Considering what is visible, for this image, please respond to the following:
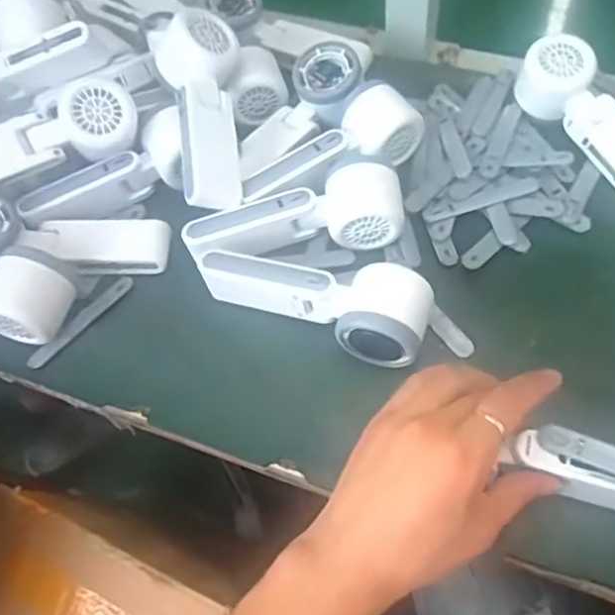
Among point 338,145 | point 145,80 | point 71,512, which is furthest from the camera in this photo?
point 71,512

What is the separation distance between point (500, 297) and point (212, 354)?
0.725 ft

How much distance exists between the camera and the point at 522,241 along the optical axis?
46.3cm

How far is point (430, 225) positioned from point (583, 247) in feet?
0.386

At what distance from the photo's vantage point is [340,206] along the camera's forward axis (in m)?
0.455

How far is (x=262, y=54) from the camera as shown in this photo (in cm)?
53.3

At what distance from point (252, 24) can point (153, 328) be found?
0.307 m

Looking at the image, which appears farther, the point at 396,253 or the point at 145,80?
the point at 145,80

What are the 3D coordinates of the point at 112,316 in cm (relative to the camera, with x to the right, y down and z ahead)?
(-15.0, 0.7, 47.5)

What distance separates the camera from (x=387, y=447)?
1.074 feet

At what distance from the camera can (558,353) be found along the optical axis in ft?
1.391

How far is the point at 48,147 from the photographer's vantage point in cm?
47.8

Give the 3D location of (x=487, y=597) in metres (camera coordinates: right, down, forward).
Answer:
(0.131, 0.211, 0.441)

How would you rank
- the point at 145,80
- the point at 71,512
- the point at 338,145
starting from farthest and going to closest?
the point at 71,512, the point at 145,80, the point at 338,145

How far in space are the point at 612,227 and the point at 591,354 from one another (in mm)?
111

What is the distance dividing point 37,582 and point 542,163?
1.988 feet

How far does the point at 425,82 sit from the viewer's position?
0.554 m

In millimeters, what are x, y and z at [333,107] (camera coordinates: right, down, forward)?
(22, -169, 512)

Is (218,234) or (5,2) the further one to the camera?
(5,2)

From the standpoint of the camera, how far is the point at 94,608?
0.591m

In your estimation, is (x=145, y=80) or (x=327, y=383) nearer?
(x=327, y=383)

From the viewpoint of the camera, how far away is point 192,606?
55.5 centimetres

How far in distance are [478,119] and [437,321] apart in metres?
0.195
